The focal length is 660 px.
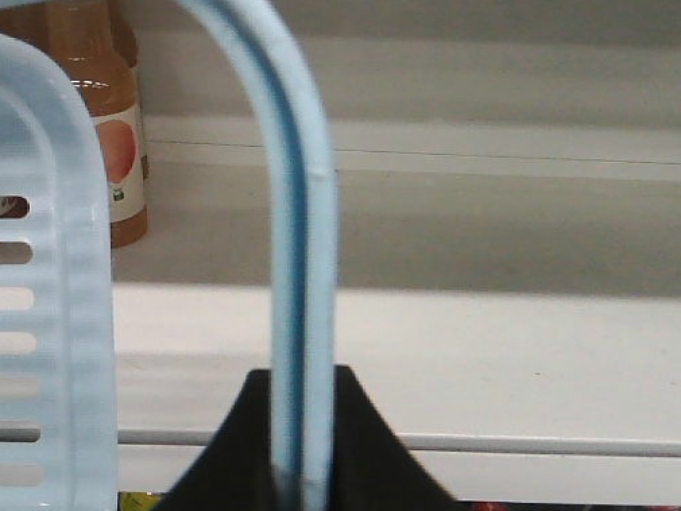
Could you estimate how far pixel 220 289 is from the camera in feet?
1.574

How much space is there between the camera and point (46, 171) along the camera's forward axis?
0.743ft

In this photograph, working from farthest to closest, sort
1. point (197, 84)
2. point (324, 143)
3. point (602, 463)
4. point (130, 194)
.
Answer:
1. point (197, 84)
2. point (130, 194)
3. point (602, 463)
4. point (324, 143)

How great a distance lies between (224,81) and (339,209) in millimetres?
166

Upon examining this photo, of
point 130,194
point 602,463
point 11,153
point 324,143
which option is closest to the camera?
point 324,143

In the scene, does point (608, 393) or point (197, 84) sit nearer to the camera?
point (608, 393)

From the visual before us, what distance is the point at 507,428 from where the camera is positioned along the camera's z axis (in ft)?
1.255

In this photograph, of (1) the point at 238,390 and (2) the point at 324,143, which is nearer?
(2) the point at 324,143

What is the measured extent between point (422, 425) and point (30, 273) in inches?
9.01

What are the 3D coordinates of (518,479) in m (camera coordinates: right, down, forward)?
(0.096, 0.122, 0.373)

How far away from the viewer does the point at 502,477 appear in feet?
1.223

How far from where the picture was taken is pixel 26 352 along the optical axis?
25.1 cm

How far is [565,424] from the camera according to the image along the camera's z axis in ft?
1.273

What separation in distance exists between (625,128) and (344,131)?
0.872 ft

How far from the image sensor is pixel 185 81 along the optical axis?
2.031 ft

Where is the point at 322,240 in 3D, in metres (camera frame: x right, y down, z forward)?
(-0.003, -0.002, 0.096)

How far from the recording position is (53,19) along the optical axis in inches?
17.20

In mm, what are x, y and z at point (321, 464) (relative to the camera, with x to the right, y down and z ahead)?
(-3, 29, 92)

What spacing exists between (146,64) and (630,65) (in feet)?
1.444

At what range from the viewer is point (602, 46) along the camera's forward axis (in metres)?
0.610

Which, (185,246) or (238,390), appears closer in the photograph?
(238,390)

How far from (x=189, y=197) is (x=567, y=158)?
0.367 meters
